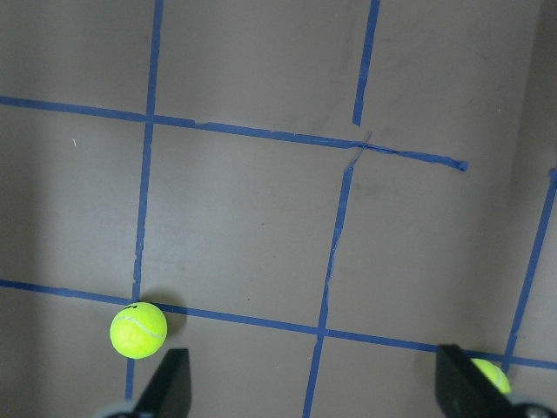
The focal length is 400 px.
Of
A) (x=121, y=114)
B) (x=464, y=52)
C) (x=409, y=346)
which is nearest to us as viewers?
(x=464, y=52)

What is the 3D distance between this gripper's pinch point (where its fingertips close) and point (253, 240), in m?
0.344

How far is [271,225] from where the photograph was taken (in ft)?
1.626

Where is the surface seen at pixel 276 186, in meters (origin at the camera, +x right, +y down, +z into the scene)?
(-0.004, -0.028, 0.486)

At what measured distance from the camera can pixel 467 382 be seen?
0.119 metres

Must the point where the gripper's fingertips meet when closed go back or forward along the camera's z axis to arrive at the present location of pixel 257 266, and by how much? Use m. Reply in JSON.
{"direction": "forward", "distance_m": 0.346}

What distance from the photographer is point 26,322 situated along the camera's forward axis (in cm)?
54.0

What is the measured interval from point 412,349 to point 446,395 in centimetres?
41.1

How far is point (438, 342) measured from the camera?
1.676 ft

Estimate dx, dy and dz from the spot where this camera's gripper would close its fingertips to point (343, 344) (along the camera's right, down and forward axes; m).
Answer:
(0.069, 0.114, 0.359)

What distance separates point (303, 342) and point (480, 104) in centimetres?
35.6

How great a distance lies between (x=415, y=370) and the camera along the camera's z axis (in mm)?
519

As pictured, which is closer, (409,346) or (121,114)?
(121,114)

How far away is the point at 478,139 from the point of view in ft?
1.516

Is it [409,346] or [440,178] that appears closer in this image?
[440,178]

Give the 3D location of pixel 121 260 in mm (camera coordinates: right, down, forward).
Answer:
(-202, 64, 516)

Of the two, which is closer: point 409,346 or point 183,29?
point 183,29

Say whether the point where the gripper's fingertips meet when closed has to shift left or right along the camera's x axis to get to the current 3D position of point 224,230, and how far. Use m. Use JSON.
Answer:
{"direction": "left", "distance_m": 0.081}

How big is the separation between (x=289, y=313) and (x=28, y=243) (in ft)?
1.140

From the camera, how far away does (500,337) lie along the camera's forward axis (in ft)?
1.655

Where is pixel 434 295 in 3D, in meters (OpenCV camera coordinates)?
(0.192, 0.105, 0.500)

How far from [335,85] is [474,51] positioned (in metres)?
0.156

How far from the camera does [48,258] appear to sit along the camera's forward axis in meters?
0.521

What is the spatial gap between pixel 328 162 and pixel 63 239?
34.9cm

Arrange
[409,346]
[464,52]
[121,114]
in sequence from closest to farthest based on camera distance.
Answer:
1. [464,52]
2. [121,114]
3. [409,346]

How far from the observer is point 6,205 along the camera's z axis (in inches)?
20.14

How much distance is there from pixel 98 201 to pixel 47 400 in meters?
0.299
